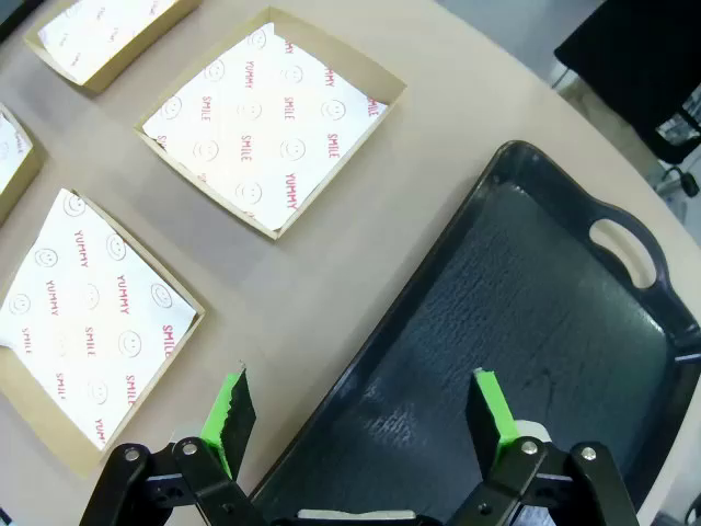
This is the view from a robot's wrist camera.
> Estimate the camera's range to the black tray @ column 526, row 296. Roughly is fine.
27 centimeters
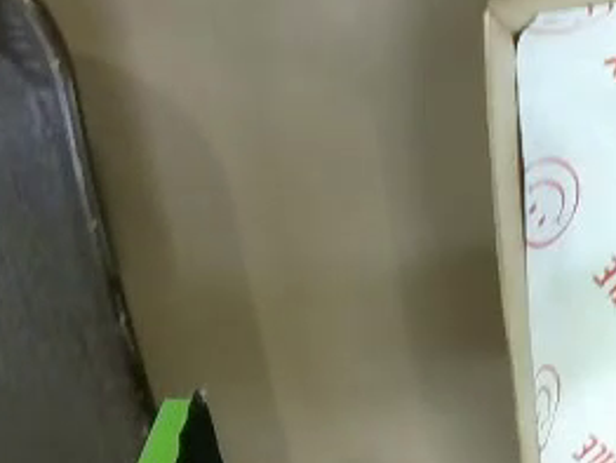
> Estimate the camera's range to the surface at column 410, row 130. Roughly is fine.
17 centimeters
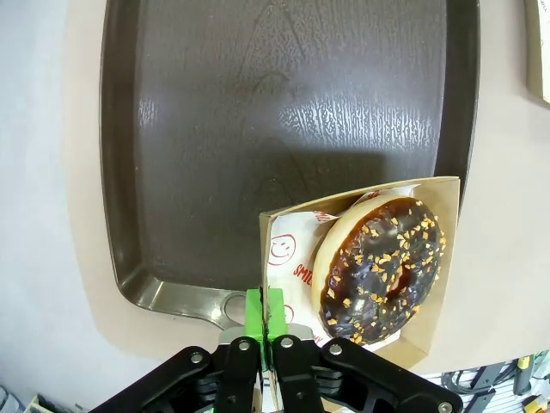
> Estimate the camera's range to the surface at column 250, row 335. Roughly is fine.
11 centimeters
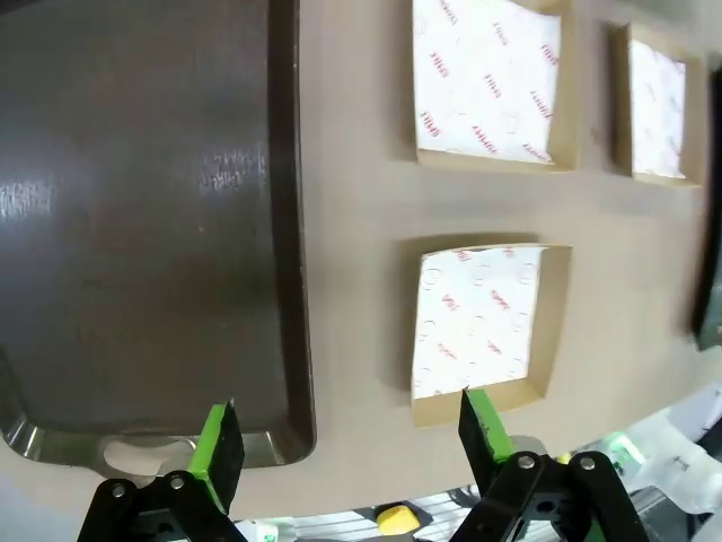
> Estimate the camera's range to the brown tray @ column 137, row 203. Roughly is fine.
23 centimeters
